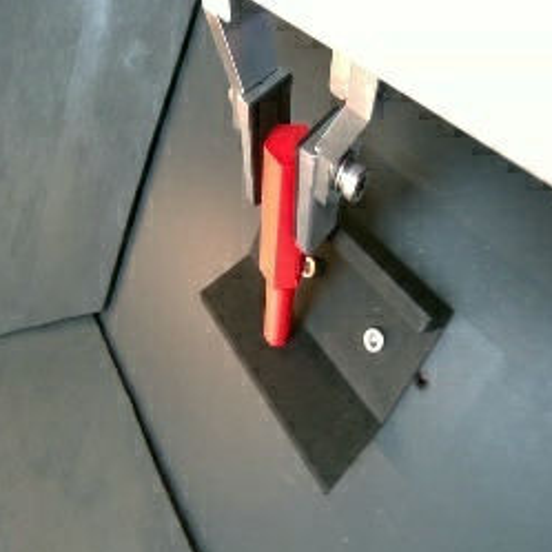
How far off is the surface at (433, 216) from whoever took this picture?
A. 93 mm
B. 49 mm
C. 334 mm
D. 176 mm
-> D.
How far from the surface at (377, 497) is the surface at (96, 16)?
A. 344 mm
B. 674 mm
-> A.
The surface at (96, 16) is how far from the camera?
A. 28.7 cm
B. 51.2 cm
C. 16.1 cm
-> A.
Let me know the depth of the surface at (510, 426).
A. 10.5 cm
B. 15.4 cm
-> B.
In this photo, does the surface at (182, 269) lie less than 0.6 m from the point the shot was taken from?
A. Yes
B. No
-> A.
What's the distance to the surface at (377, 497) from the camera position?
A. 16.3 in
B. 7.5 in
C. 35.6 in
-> B.
